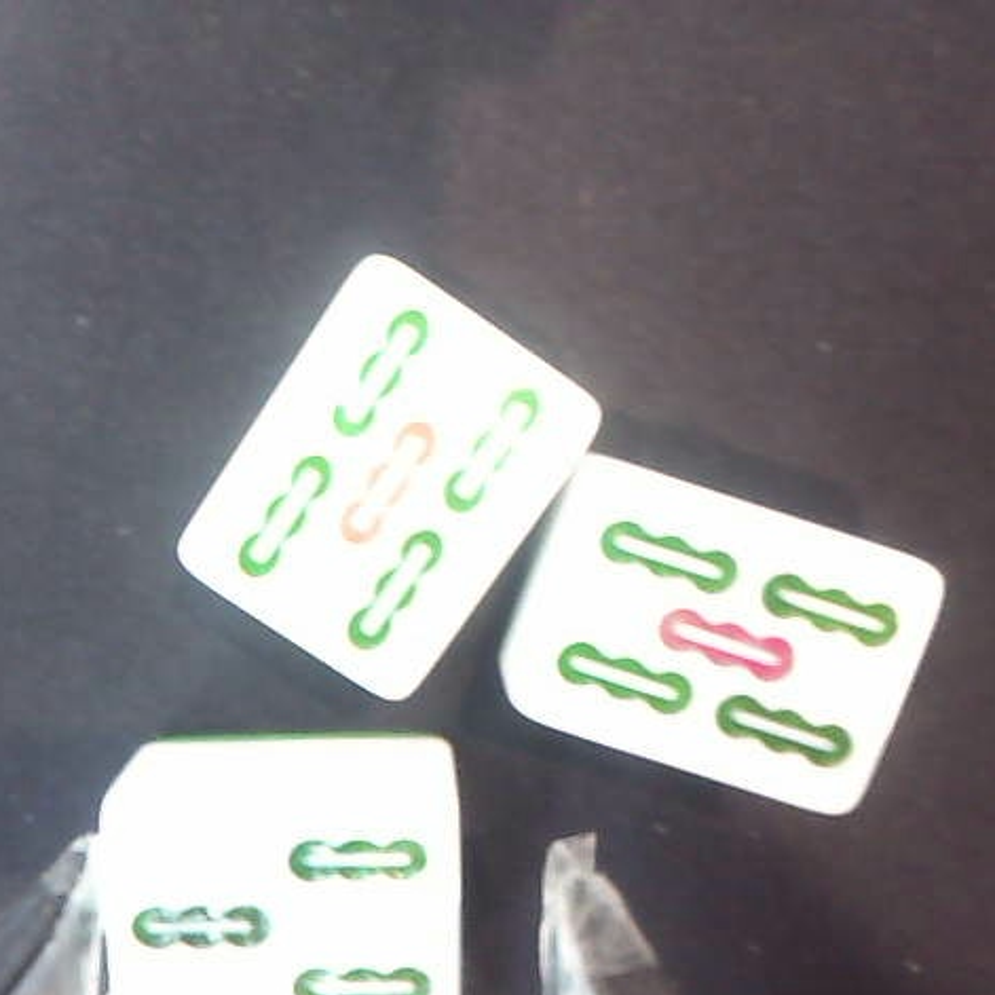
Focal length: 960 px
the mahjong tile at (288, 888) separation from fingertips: 2.8 cm
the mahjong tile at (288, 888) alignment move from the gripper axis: left: 0.6 cm / down: 2.1 cm
